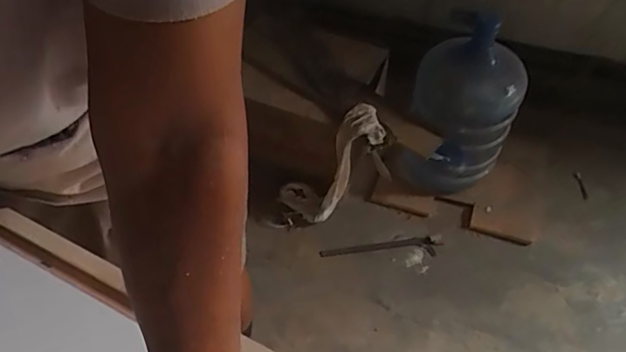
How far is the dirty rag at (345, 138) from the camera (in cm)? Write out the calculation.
Endpoints: (376, 111), (285, 216)
Actual size ≈ 36.9 cm
Apparent size = sqrt((376 - 285)^2 + (216 - 111)^2) = 139 px
Focal length ≈ 520 px
Depth = focal length * actual size / apparent size = 520 * 36.9 / 139 = 138.0 cm
